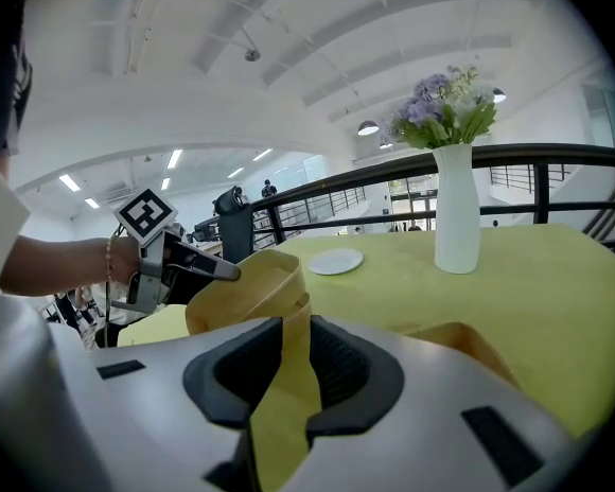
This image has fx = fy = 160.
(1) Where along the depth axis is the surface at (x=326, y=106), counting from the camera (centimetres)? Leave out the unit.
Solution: 363.1
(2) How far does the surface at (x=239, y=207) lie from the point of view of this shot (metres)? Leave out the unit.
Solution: 0.969
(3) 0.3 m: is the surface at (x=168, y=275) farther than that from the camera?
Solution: no
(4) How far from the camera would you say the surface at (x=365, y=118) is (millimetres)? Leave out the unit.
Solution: 4083
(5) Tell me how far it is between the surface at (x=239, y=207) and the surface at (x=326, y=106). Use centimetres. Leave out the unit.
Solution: 467.0
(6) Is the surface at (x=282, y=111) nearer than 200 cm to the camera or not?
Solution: no
